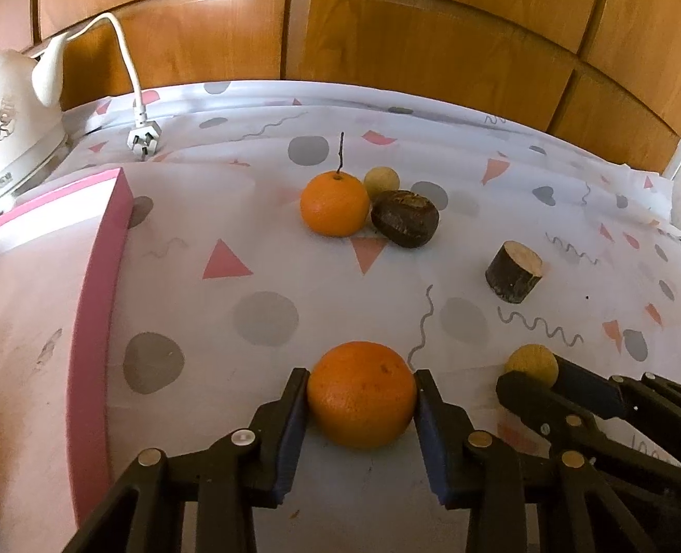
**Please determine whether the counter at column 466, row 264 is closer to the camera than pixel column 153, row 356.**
No.

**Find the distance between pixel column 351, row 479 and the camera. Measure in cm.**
10.1 cm.

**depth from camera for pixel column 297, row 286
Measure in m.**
0.161 m.

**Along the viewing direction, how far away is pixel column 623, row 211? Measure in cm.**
27.5 cm.

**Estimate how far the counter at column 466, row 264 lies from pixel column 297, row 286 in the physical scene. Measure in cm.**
10.8 cm.

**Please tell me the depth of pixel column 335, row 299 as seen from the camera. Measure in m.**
0.160 m.

